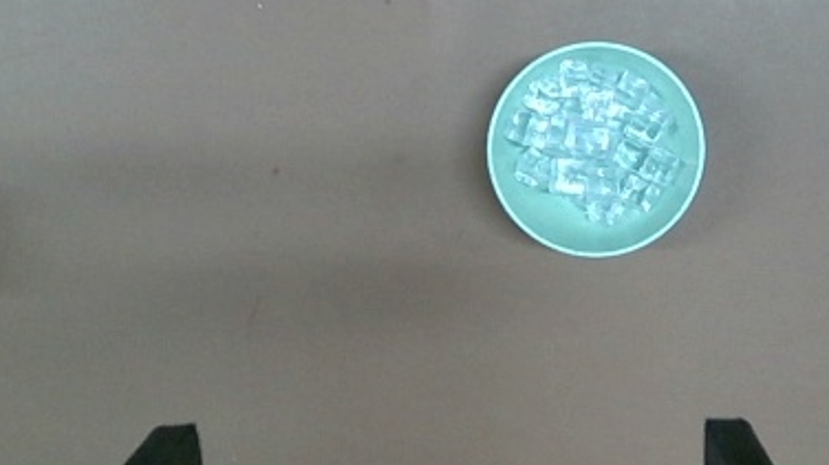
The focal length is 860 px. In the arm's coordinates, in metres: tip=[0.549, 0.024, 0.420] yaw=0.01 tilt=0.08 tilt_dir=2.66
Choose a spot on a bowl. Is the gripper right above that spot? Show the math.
Bowl: at (545, 217)
Spot straight below the gripper: (530, 169)
Offset right in the picture ≈ 0.011 m
Offset up in the picture ≈ -0.031 m
Picture right, in the arm's axes = (cos(yaw), sin(yaw)) = (cos(0.01), sin(0.01)) = (1.000, 0.010)
Picture up, in the arm's axes = (-sin(yaw), cos(yaw)) = (-0.010, 1.000)
Move = offset right * picture right + offset up * picture up = 0.011 * (1.000, 0.010) + (-0.031) * (-0.010, 1.000) = (0.011, -0.031) m
Target = tip + move = (0.549, 0.024) + (0.011, -0.031) = (0.560, -0.007) m
Length of the move = sqrt(0.011^2 + (-0.031)^2) = 0.033 m
Lined up (within 0.02 m)? 0.033 >= 0.02, so no
